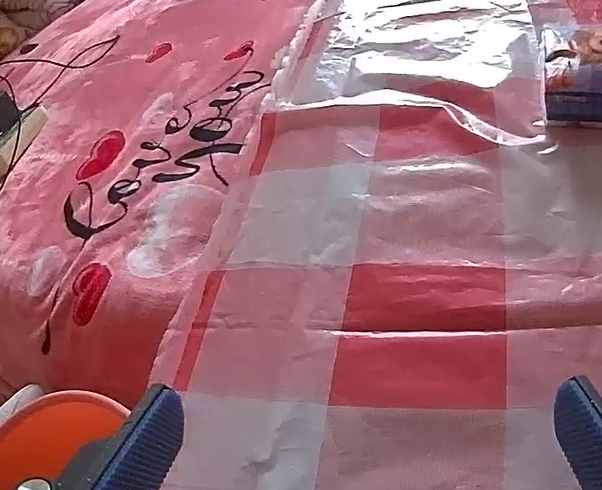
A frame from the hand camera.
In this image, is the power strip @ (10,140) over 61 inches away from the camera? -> no
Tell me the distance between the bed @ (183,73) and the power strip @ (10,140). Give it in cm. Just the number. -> 34.0
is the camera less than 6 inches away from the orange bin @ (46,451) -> no
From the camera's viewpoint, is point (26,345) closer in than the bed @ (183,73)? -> yes
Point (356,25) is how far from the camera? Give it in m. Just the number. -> 0.302
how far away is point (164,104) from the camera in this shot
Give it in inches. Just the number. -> 22.9
